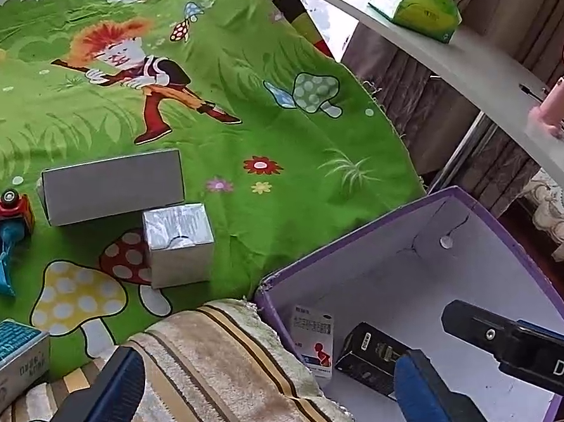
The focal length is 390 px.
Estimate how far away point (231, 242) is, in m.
0.286
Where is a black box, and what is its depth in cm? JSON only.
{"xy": [369, 351], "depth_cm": 34.1}
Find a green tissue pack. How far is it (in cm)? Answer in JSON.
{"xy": [413, 6], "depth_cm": 50.8}
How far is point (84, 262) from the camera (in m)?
0.245
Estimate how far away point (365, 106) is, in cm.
42.2
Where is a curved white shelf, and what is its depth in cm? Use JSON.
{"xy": [483, 76], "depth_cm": 51.5}
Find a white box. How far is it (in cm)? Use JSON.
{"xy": [313, 338], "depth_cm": 32.9}
